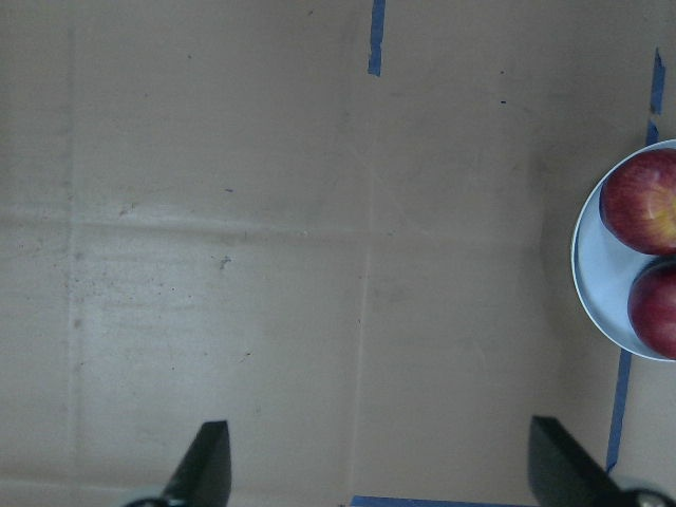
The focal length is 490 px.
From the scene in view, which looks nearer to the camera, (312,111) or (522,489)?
(312,111)

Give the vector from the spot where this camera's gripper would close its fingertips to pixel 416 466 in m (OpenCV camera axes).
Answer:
(0.056, 0.129, 0.272)

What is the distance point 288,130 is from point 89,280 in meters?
0.211

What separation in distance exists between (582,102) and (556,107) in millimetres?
22

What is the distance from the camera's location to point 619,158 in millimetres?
401

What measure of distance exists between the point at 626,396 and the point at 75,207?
0.496m

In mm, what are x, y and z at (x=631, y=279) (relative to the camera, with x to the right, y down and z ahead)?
(240, 20, 403)

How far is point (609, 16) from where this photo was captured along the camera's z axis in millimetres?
389

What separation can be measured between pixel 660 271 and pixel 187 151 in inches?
15.29

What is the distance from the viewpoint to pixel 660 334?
1.205ft

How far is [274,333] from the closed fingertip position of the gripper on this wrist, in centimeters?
26.8

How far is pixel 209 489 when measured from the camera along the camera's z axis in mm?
125

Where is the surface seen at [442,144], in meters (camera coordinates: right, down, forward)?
(0.084, -0.091, 0.401)

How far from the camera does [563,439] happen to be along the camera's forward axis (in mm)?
128

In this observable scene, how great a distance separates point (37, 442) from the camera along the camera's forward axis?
1.409 feet

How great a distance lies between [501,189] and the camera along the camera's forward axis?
40.5 cm

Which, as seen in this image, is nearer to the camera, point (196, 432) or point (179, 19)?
point (179, 19)

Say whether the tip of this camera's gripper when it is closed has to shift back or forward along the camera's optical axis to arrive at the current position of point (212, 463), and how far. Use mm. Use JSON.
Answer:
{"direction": "back", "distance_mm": 33}

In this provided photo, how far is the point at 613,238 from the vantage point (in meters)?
0.398

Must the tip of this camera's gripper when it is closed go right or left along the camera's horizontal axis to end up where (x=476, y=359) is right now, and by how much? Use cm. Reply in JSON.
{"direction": "right", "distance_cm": 10.6}

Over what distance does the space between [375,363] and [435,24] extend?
0.928 feet

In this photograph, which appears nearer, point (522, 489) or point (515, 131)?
point (515, 131)

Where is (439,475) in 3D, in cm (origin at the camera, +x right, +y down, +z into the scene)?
(8.9, 19.6, 43.4)

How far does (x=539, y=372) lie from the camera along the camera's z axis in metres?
0.422

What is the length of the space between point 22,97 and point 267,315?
0.267 m
